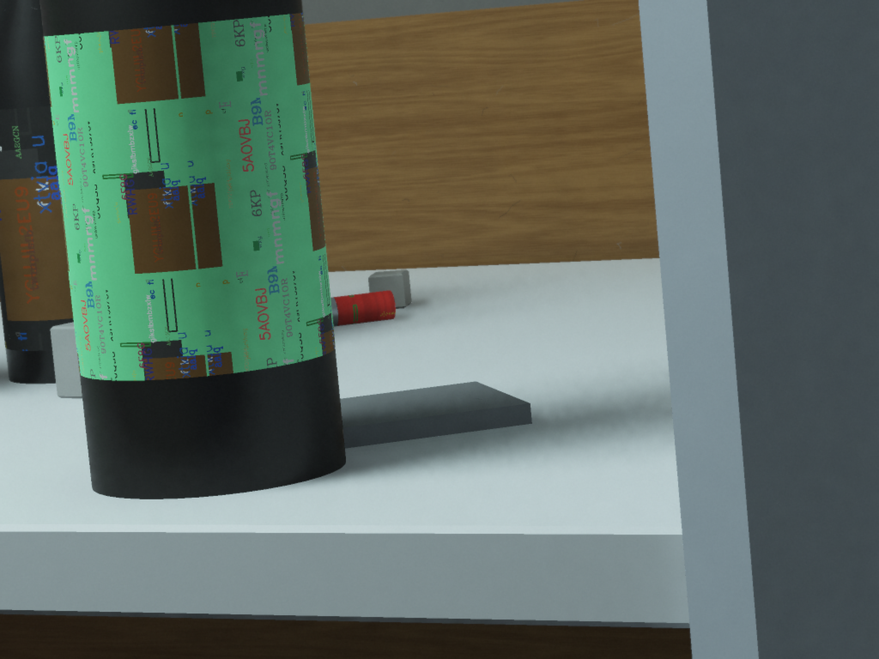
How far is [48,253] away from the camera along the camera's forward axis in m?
1.26

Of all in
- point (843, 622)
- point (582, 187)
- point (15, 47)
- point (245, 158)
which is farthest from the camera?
point (582, 187)

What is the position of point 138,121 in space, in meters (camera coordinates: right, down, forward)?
(-0.098, -0.068, 0.924)

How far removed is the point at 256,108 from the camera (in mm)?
932

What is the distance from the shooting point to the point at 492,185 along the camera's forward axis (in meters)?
1.61

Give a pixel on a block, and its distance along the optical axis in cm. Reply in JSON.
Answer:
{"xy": [393, 285], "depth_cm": 143.4}

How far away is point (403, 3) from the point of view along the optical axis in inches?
179.35

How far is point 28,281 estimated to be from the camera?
1.26 m

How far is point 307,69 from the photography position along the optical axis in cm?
96.1

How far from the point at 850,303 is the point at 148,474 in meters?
0.24

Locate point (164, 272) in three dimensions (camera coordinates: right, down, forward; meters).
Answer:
(-0.090, -0.019, 0.930)

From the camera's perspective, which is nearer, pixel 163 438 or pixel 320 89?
pixel 163 438

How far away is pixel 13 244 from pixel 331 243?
41.9 cm

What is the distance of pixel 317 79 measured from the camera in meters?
1.65

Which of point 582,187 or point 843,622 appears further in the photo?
point 582,187

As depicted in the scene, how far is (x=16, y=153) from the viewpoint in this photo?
1.26m

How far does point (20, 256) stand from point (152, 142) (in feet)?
1.16

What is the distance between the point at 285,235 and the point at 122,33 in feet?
0.28
